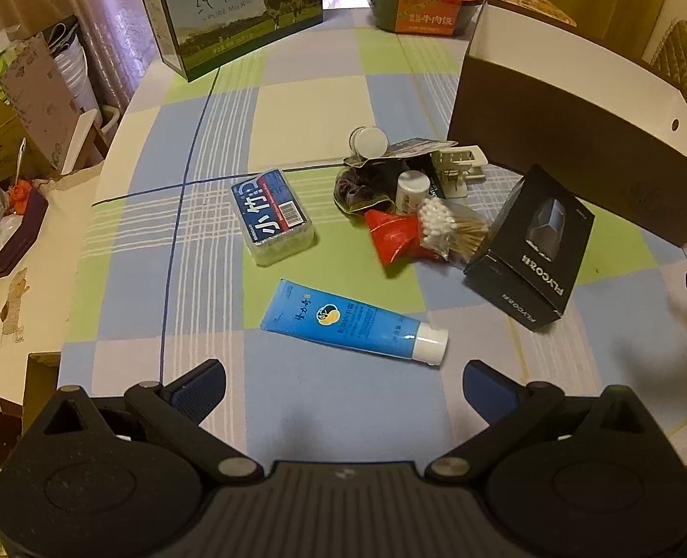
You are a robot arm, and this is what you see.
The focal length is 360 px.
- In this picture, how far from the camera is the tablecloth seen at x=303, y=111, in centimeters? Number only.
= 41.2
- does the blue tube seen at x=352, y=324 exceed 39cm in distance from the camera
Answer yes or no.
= No
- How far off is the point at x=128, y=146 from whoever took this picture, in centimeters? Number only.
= 41.4
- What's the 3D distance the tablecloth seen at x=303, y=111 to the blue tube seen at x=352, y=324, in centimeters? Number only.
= 28.7
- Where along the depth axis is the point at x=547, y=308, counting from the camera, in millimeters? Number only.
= 234
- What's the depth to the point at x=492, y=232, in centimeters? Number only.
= 26.3
